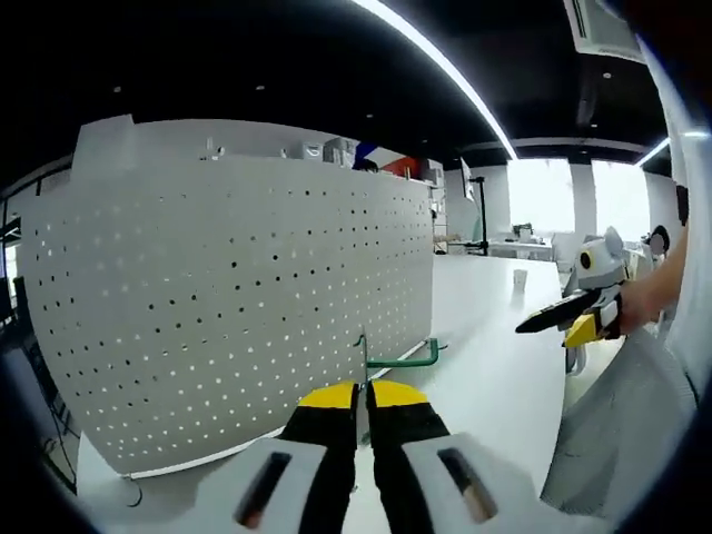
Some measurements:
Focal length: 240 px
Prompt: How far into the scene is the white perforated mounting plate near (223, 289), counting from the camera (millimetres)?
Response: 224 millimetres.

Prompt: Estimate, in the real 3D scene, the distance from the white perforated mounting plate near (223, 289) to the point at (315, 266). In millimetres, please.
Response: ~125 millimetres

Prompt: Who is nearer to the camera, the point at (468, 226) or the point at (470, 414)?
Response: It looks like the point at (470, 414) is nearer.

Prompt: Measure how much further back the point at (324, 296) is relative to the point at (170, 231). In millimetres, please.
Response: 146 millimetres more distance.

